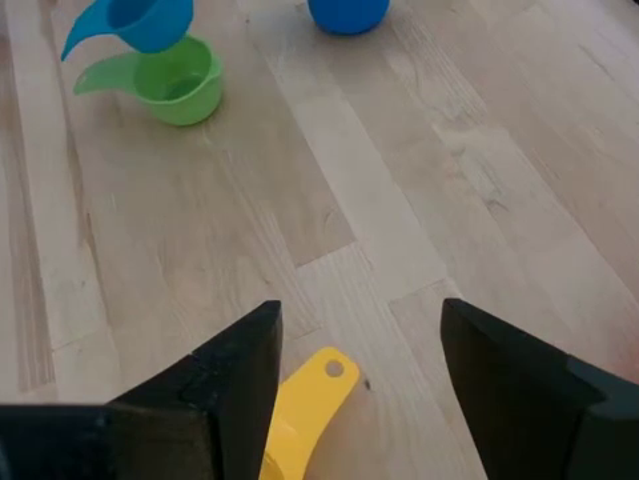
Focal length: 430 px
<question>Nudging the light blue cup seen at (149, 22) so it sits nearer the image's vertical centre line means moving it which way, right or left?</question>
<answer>Right</answer>
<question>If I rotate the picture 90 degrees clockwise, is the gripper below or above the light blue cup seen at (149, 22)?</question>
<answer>Below</answer>
